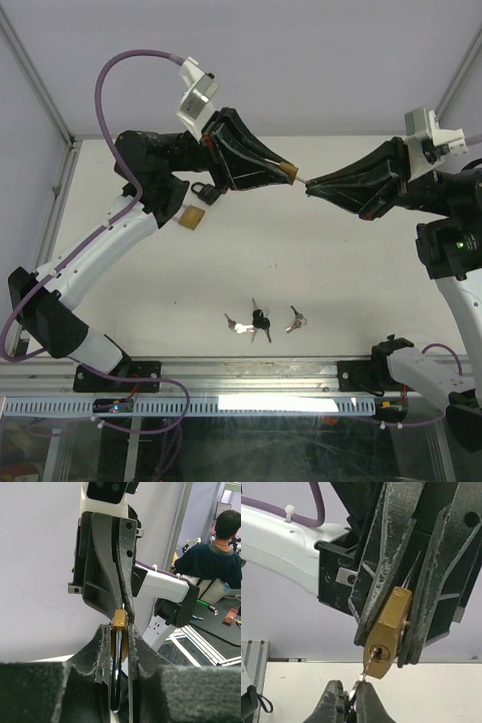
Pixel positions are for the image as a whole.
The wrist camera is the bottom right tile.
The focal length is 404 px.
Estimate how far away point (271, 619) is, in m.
0.952
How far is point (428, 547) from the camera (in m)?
0.185
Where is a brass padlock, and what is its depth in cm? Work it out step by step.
Position in the image: (386, 631)
Opposite edges: (372, 676), (401, 588)
Size in pixels = sqrt((401 - 372)^2 + (676 - 588)^2) = 93 px
Physical size: about 3.8 cm
Distance from the camera = focal length * physical size / size in pixels = 404 * 3.8 / 93 = 16.5 cm
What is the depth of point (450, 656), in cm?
107.0
